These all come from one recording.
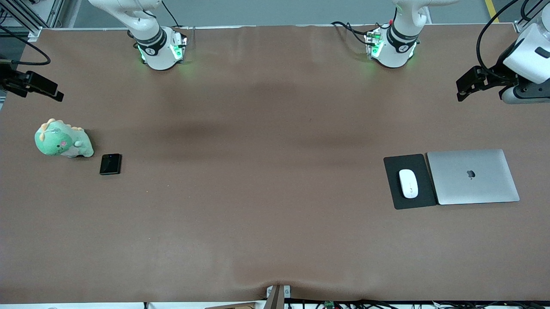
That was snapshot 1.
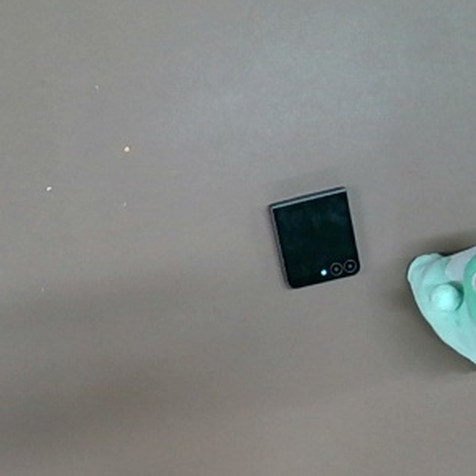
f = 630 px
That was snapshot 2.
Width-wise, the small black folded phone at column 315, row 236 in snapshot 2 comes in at 7 centimeters.
